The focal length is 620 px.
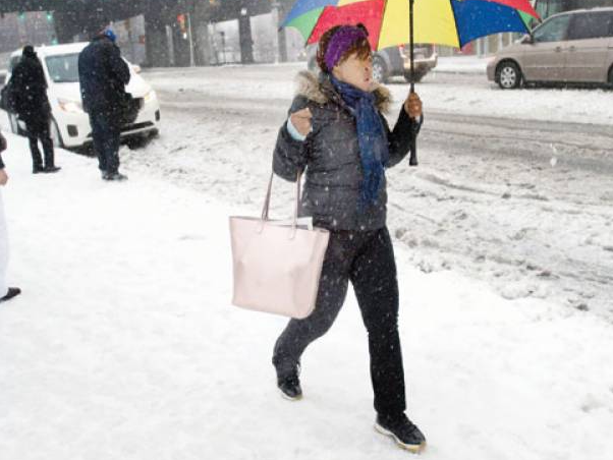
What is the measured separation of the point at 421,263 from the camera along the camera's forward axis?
5.16 metres

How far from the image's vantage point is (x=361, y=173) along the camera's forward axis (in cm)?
269

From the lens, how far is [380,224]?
276 centimetres

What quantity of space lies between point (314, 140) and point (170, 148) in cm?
864

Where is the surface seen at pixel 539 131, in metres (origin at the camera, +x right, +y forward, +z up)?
(3.91, 10.37, 1.65)

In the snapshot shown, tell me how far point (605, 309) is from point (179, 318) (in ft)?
9.58

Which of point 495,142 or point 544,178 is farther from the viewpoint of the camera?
point 495,142

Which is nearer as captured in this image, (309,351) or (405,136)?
(405,136)

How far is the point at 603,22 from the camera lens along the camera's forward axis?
14.2 metres

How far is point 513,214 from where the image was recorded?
21.2ft

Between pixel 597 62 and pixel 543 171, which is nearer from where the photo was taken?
pixel 543 171

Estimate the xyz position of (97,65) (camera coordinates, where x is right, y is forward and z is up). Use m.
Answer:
(-2.68, 7.89, 2.10)

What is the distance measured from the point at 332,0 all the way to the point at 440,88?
50.5 feet

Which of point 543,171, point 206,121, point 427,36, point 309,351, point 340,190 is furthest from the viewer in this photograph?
point 206,121

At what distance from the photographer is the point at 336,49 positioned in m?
2.54

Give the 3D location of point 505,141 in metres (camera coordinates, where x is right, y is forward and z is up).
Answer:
(3.17, 9.83, 1.40)

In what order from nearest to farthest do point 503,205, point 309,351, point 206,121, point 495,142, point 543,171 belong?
1. point 309,351
2. point 503,205
3. point 543,171
4. point 495,142
5. point 206,121

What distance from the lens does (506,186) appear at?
7440mm

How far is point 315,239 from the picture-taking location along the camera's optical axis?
2.59 metres

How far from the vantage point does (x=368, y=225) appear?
8.91ft

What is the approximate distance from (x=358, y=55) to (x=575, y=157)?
6.95 m

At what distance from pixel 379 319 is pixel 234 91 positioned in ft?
58.3

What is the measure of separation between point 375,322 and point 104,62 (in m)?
6.40
